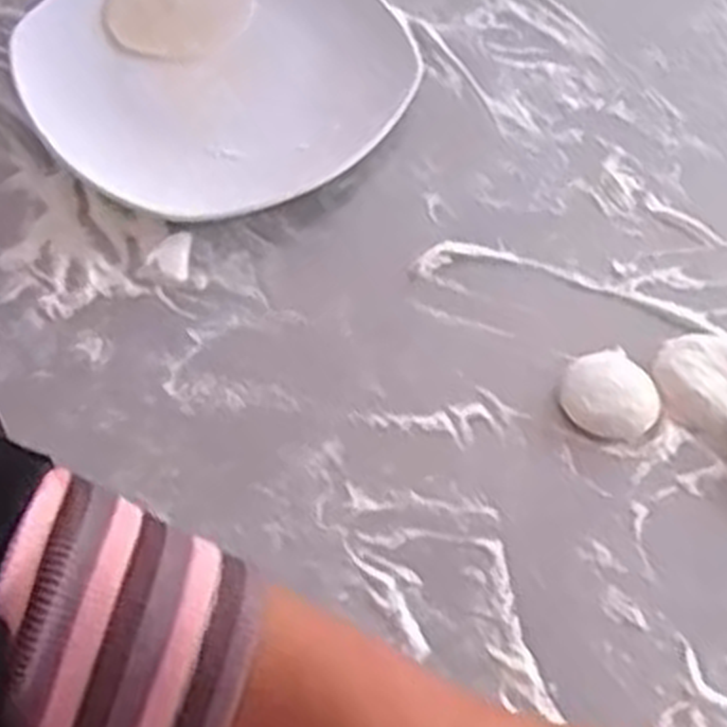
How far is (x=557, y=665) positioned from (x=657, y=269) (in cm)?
17.8

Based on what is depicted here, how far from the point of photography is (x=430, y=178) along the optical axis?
531 millimetres

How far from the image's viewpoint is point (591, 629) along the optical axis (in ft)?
1.421

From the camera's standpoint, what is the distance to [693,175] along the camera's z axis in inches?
21.18

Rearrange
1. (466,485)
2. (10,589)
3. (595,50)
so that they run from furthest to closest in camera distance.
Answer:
1. (595,50)
2. (466,485)
3. (10,589)

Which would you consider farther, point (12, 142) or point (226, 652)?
point (12, 142)

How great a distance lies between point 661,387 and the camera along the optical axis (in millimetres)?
476

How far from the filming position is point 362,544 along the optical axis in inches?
17.49

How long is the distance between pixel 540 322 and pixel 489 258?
3.8 cm

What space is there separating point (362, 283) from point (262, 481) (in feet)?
0.326

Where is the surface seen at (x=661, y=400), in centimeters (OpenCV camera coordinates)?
(11.7, 1.3, 47.3)

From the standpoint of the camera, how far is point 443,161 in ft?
1.766

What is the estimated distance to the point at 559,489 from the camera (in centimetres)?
45.7

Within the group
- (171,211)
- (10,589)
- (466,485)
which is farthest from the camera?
(171,211)

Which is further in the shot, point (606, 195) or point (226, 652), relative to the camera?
point (606, 195)

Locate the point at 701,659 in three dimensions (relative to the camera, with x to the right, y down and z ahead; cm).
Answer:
(11.6, 10.0, 42.9)

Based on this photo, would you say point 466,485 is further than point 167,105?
No

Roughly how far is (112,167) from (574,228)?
21.1 centimetres

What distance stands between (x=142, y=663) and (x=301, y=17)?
362 mm

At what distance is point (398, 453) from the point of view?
1.517 ft

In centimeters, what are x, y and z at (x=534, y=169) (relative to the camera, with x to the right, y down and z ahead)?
(8.0, -9.1, 53.6)

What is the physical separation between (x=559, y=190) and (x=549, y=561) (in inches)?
6.88

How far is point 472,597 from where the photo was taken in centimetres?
43.6
